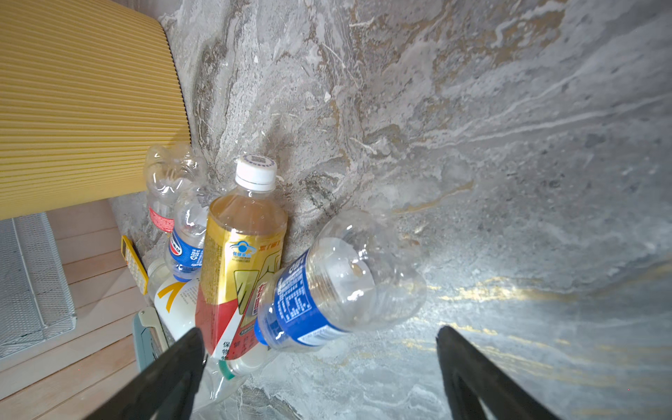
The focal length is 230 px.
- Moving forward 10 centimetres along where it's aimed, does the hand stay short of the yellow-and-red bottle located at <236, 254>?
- No
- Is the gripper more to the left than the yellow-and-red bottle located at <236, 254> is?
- No
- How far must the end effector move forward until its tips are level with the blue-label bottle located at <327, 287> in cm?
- 4.2 centimetres
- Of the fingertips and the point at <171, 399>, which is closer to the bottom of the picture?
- The point at <171, 399>
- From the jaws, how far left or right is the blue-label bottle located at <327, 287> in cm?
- Right by 0.6 centimetres
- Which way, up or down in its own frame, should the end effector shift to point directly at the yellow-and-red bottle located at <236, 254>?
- Down
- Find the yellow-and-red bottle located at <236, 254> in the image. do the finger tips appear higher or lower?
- Lower
